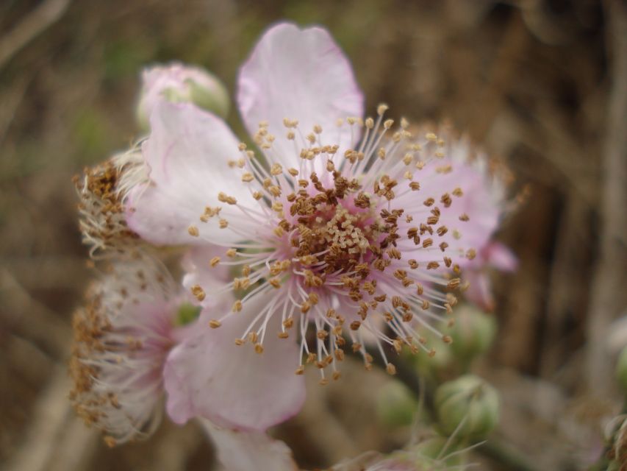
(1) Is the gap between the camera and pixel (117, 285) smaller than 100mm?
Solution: Yes
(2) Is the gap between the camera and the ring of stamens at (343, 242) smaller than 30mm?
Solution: No
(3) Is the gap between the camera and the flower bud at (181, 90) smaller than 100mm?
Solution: Yes
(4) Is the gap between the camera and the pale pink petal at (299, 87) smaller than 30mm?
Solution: No
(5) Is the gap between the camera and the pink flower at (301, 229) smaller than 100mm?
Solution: Yes
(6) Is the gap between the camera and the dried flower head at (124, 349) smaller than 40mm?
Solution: No
